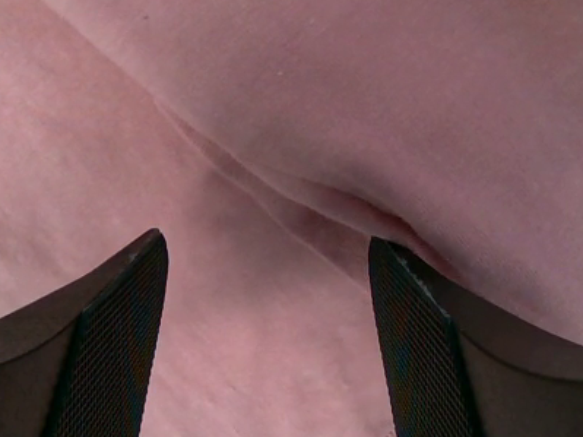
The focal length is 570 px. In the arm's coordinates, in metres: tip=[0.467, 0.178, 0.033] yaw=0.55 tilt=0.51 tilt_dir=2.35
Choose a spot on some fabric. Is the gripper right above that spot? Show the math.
Fabric: pixel (281, 43)
Going straight down, the gripper lands at: (271, 220)
Gap right in the picture ≈ 0.003 m
Gap up in the picture ≈ 0.051 m
Picture right, in the arm's axes = (cos(yaw), sin(yaw)) = (cos(0.55), sin(0.55)) = (0.853, 0.523)
Picture up, in the arm's axes = (-sin(yaw), cos(yaw)) = (-0.523, 0.853)
Move = gap right × picture right + gap up × picture up = 0.003 × (0.853, 0.523) + 0.051 × (-0.523, 0.853) = (-0.024, 0.045) m
Goal = tip + move = (0.467, 0.178) + (-0.024, 0.045) = (0.443, 0.223) m
Distance to move = √((-0.024)² + 0.045²) = 0.051 m
Lined up (within 0.02 m)? 0.051 ≥ 0.02, so no
